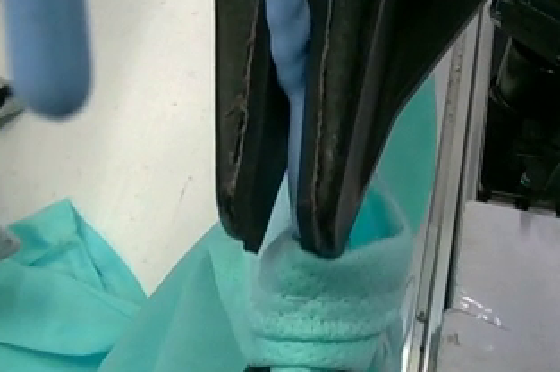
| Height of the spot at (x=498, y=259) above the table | 0 inches |
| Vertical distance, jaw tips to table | 12 inches |
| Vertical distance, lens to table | 17 inches |
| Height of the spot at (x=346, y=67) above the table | 14 inches |
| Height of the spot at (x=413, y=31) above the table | 14 inches |
